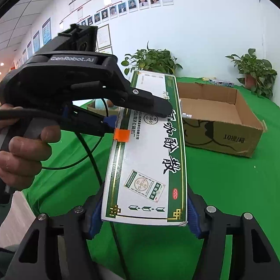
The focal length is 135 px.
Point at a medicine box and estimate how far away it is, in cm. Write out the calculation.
Pixel: (151, 153)
Edge pixels: (112, 145), (185, 151)
Apparent size = √((185 − 112)² + (151 − 145)²) = 73 px
Real size ≈ 6.4 cm
Depth = focal length × real size / apparent size = 135 × 6.4 / 73 = 11.8 cm
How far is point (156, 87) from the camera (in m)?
0.158
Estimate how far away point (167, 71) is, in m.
1.097
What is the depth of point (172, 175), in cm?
10.5
